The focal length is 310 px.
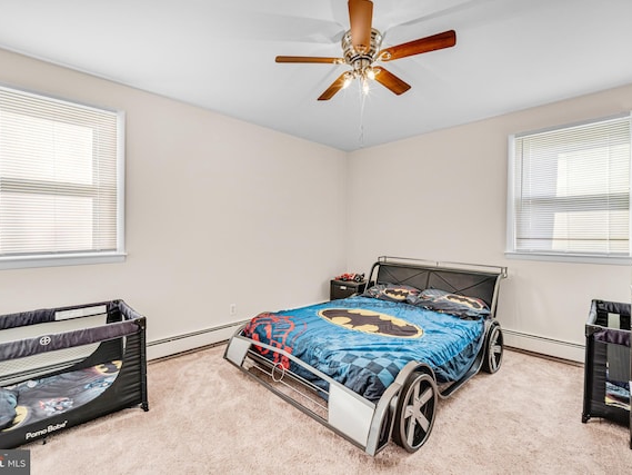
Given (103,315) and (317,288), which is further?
(317,288)

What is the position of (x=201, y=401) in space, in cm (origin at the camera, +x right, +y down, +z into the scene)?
(-89, 127, 238)

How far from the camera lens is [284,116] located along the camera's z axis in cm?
360

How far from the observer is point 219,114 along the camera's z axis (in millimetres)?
3532

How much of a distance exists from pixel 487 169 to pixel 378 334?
2.46m

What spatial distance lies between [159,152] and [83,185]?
74 centimetres

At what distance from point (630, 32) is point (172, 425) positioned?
4043mm

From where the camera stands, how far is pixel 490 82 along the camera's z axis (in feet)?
9.17

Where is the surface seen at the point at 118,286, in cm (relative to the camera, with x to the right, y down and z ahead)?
(-187, 46, 287)

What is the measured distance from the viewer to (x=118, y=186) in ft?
9.39

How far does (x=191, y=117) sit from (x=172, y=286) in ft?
6.01

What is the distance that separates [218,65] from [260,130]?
4.76ft

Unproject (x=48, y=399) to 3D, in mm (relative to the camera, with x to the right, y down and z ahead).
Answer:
(-1763, 1067, 1985)

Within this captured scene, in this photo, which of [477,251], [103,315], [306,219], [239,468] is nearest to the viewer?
[239,468]

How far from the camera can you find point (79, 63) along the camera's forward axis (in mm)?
2483

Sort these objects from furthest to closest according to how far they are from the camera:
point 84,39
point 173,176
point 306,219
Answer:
point 306,219, point 173,176, point 84,39

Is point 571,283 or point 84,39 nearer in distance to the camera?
point 84,39

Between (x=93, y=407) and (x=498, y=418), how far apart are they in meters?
2.78

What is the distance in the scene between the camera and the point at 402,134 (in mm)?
4201

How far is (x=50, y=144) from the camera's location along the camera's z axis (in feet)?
8.27

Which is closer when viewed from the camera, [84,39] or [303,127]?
[84,39]

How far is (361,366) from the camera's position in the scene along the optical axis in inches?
77.8

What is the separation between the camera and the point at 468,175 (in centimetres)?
383
